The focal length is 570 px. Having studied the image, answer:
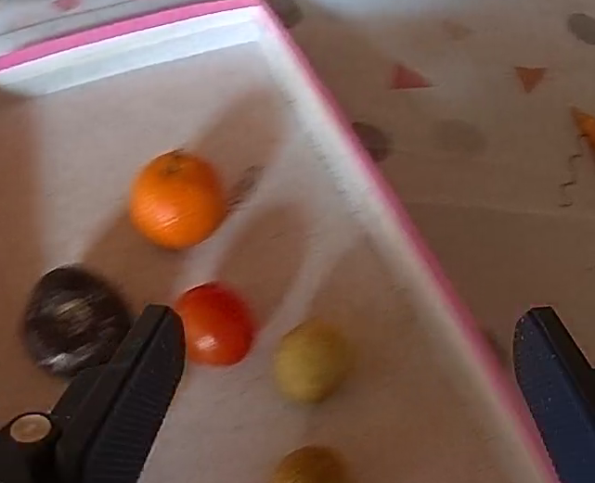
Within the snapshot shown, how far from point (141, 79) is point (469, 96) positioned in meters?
0.19

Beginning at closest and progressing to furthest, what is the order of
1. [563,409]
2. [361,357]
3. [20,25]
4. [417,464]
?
[563,409] → [417,464] → [361,357] → [20,25]

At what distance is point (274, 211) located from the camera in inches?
9.89

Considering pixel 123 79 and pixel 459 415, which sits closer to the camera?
pixel 459 415

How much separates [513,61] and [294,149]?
16.7 cm

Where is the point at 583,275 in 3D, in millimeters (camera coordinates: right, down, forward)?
(131, 19, 241)

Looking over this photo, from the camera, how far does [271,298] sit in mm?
227

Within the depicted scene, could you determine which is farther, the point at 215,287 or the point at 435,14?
the point at 435,14

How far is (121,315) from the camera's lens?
19.8 centimetres

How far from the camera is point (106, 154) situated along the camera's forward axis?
27.0 cm

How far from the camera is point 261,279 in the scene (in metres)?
0.23

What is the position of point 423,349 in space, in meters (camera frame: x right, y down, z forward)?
(0.048, 0.042, 0.213)

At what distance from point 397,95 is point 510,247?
0.359ft

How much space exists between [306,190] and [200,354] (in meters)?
0.10

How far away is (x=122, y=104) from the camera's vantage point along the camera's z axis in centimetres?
29.1

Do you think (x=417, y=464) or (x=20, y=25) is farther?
(x=20, y=25)

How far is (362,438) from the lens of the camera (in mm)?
194

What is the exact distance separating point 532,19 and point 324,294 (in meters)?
0.27

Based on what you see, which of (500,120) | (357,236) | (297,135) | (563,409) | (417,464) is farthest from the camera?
(500,120)

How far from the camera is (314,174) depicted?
0.864 ft

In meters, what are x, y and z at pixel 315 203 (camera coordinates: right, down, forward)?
(0.008, -0.017, 0.254)

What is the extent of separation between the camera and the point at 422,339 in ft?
0.71

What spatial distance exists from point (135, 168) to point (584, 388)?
0.745 ft
